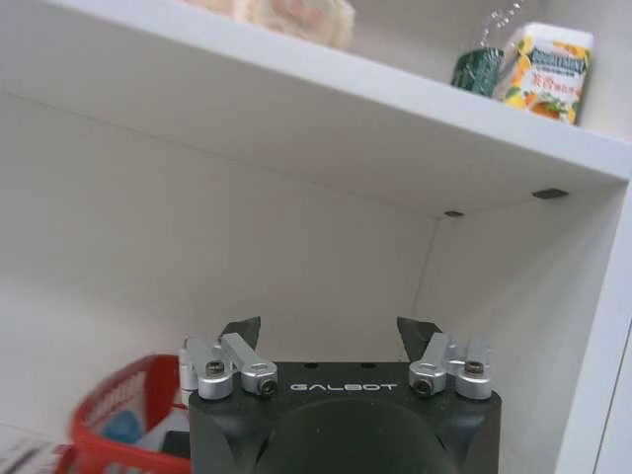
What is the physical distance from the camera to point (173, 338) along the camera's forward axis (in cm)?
39.9

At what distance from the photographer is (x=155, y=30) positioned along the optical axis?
0.558ft

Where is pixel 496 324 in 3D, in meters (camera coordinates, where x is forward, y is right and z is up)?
(0.260, 0.124, -0.056)

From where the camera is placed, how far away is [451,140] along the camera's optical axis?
0.198 meters

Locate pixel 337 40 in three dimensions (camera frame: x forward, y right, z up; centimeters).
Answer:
(22.5, 1.5, 11.7)

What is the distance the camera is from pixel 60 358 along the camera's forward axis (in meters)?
0.392

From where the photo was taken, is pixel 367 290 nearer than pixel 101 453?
No

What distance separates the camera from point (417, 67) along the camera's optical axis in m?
0.423

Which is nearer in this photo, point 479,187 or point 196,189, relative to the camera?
point 479,187

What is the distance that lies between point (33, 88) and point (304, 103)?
0.932 feet

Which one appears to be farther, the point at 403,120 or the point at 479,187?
the point at 479,187

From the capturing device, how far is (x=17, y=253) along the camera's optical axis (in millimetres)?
392

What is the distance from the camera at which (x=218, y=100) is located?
0.235 m

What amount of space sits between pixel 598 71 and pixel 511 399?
200mm

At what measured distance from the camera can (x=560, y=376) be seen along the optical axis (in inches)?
7.61

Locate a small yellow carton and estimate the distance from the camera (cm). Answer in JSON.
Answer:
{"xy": [545, 64], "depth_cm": 23.1}

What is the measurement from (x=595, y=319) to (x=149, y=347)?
0.377 metres

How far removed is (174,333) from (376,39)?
380mm
